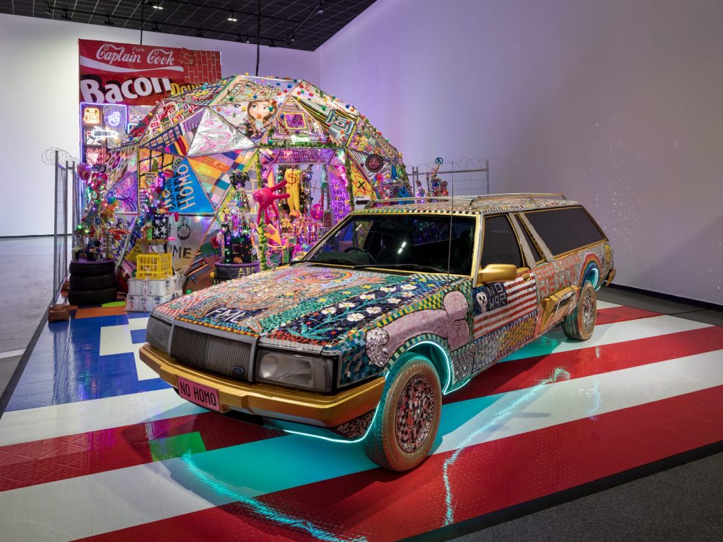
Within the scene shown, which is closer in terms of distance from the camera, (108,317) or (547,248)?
(547,248)

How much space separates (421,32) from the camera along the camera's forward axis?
14044 mm

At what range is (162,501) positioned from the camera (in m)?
2.86

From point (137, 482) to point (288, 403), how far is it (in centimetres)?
118

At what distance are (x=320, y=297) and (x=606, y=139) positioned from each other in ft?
25.4

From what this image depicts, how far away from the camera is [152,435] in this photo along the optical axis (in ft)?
12.1

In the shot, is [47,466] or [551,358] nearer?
[47,466]

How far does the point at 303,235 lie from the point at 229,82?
3092 millimetres

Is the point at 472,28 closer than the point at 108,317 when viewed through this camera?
No

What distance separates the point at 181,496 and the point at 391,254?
2153 mm

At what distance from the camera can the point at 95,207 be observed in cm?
926

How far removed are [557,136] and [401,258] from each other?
7450 mm

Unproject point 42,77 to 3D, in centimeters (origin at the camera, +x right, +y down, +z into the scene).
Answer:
(-1080, -655, 1796)

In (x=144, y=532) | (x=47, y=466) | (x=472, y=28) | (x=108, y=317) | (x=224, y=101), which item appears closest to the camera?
(x=144, y=532)

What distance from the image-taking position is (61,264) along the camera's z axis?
10.6m

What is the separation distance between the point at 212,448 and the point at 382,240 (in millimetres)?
1966

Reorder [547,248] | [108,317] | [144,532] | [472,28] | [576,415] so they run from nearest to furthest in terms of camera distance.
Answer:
[144,532] < [576,415] < [547,248] < [108,317] < [472,28]

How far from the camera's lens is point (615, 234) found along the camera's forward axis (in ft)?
30.4

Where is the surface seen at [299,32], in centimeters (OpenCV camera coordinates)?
(-222, -856, 1914)

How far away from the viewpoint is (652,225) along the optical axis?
854 cm

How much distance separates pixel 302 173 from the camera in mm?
10530

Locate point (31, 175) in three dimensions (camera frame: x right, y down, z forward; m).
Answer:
(-11.32, -3.29, 18.20)

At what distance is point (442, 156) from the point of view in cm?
1356
